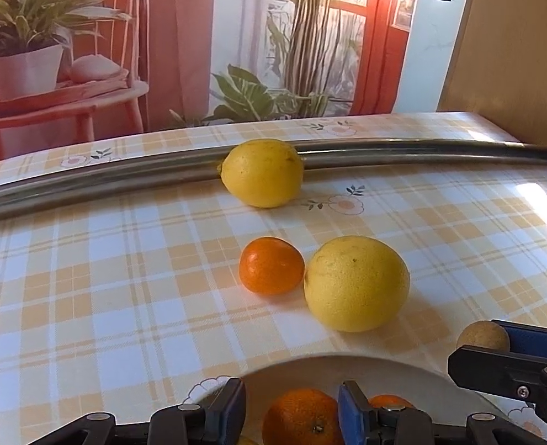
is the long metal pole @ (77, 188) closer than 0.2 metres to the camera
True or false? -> False
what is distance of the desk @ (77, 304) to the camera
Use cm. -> About 24 centimetres
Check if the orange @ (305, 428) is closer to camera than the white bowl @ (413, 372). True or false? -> True
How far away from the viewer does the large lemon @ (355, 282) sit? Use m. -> About 0.21 metres
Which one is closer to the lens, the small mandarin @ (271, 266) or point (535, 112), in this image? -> The small mandarin @ (271, 266)
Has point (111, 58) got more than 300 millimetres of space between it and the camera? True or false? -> True
